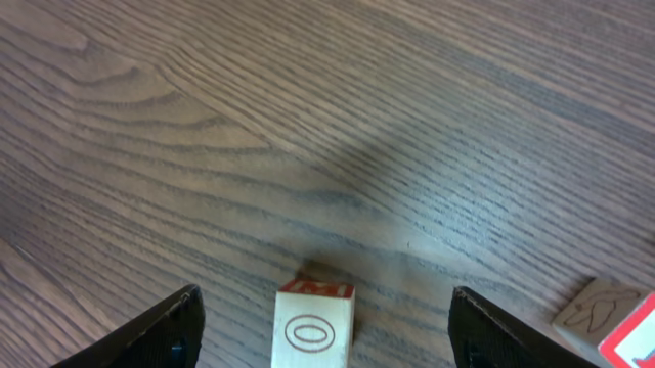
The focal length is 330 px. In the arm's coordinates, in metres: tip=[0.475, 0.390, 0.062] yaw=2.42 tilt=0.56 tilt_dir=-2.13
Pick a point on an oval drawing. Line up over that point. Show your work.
Oval drawing: at (308, 330)
Where the gripper would land: (338, 272)
Offset right in the image ~ -0.009 m
Offset up in the image ~ -0.019 m
Image right, in the arm's axes = (cos(yaw), sin(yaw)) = (cos(2.42), sin(2.42)) = (-0.751, 0.661)
Image up, in the arm's axes = (-sin(yaw), cos(yaw)) = (-0.661, -0.751)
Move = offset right * image right + offset up * image up = -0.009 * (-0.751, 0.661) + (-0.019) * (-0.661, -0.751) = (0.019, 0.008) m
New position = tip + move = (0.475, 0.390) + (0.019, 0.008) = (0.494, 0.398) m
Length of the move = sqrt(0.019**2 + 0.008**2) = 0.021 m
Lined up before moving (within 0.02 m)? 0.021 >= 0.02, so no
